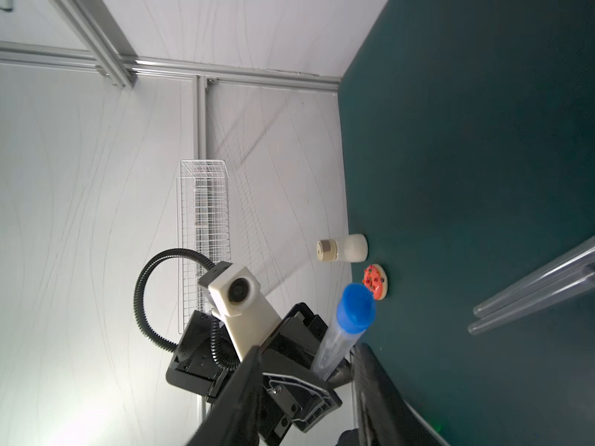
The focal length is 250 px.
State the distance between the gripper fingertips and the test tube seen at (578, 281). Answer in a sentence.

The gap from the gripper tips to the test tube seen at (578, 281) is around 10.5 inches.

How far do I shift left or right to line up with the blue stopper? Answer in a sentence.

To line the gripper up with the blue stopper, it needs to move 0.7 inches to the right.

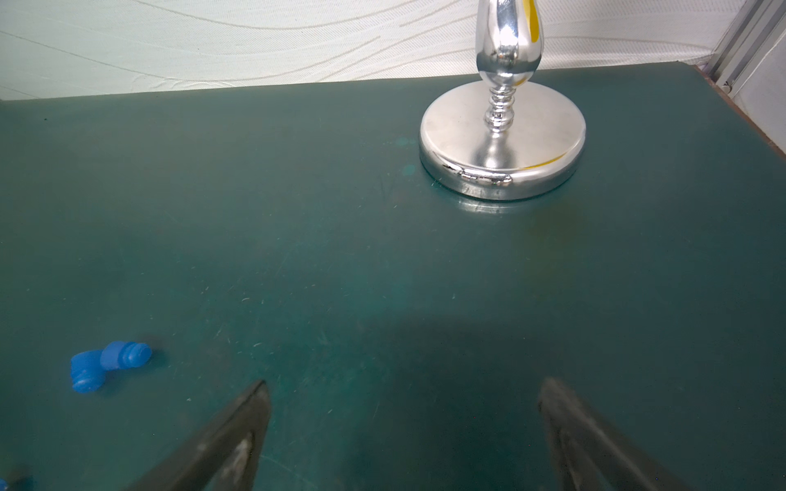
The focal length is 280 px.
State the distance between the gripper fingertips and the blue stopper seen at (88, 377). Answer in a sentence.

The gap from the gripper tips to the blue stopper seen at (88, 377) is around 8.1 inches.

